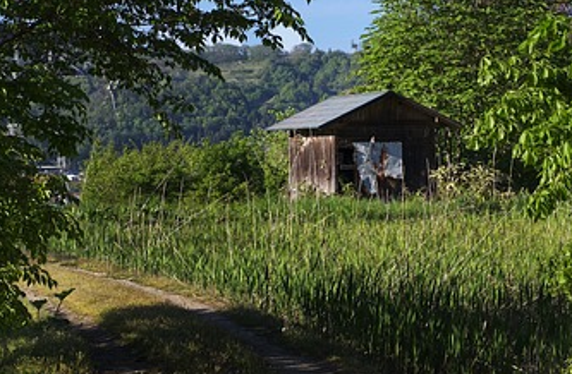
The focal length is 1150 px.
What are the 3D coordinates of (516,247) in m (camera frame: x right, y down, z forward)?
(3.92, 1.04, 19.41)

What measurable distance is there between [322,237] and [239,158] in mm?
20823

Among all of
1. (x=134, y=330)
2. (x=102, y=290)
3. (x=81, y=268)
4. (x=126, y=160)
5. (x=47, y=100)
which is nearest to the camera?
(x=47, y=100)

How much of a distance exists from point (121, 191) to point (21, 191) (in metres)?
28.2

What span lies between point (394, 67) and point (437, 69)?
2205 millimetres

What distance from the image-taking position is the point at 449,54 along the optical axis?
46497mm

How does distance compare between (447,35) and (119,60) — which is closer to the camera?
(119,60)

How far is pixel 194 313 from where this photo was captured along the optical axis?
20.0 metres

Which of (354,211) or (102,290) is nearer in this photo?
(102,290)

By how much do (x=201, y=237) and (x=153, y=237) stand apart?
1.79 meters

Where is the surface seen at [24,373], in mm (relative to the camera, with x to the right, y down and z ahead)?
(-3314, 2377, 14995)

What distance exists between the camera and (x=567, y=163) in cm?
992

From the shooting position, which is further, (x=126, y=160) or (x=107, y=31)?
(x=126, y=160)

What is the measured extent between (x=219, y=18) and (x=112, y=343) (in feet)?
18.4

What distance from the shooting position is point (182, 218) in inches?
1222

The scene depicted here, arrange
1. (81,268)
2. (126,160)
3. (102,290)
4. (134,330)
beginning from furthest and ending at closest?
(126,160) → (81,268) → (102,290) → (134,330)

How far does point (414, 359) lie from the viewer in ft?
49.9

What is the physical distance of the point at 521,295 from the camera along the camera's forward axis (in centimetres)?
1617

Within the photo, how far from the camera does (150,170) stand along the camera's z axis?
135 ft

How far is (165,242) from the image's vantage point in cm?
2724

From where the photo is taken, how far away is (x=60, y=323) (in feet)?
66.1

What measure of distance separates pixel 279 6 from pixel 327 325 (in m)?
5.28

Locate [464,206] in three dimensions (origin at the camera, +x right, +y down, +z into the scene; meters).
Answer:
(3.67, 0.41, 23.49)
